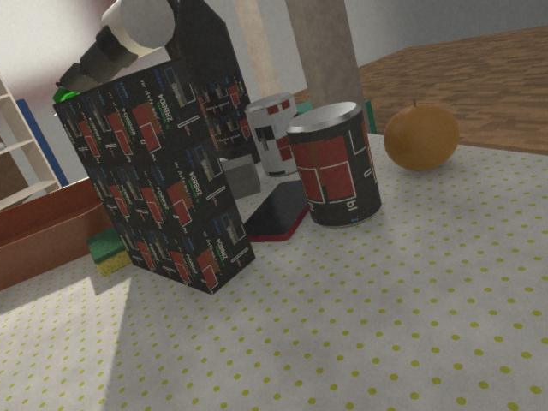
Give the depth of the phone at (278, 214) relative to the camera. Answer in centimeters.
45.0 centimeters.
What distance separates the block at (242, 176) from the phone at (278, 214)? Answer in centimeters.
11.7 centimeters.
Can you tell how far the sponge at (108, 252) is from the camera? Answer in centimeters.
45.1 centimeters.
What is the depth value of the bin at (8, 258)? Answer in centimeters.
49.8 centimeters.
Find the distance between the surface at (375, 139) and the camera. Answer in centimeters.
61.0 centimeters.
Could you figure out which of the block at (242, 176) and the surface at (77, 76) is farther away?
The surface at (77, 76).
